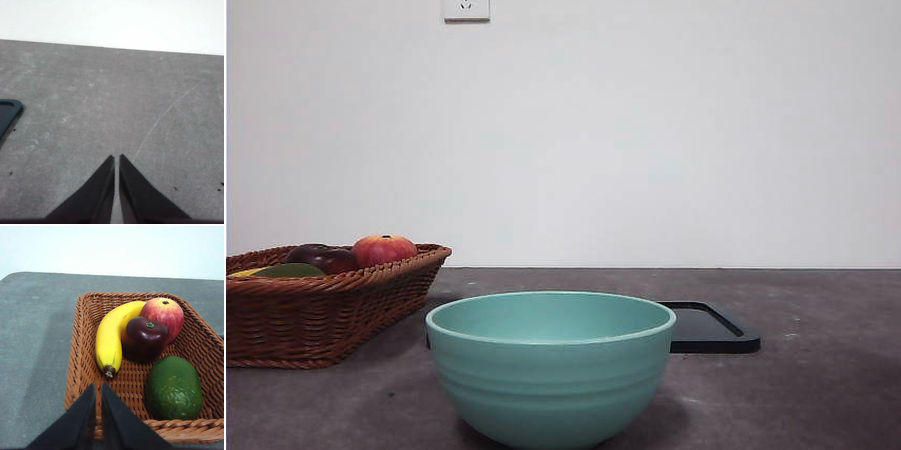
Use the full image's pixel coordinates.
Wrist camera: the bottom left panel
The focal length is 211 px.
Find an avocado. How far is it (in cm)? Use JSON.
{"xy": [173, 387], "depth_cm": 20.9}
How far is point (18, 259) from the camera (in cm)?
66.6
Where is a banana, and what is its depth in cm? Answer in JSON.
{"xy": [111, 338], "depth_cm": 28.8}
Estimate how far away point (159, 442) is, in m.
0.069
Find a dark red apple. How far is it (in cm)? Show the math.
Location: (145, 338)
Edges: (133, 361), (155, 320)
Apparent size = √((155 - 133)² + (361 - 320)²) = 47 px
Physical size ≈ 6.4 cm
Depth = focal length · physical size / apparent size = 211 · 6.4 / 47 = 28.7 cm
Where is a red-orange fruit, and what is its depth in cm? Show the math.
Location: (164, 314)
Edges: (149, 300), (179, 330)
Apparent size = √((179 - 149)² + (330 - 300)²) = 42 px
Physical size ≈ 6.6 cm
Depth = focal length · physical size / apparent size = 211 · 6.6 / 42 = 33.2 cm
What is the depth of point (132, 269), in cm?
68.5
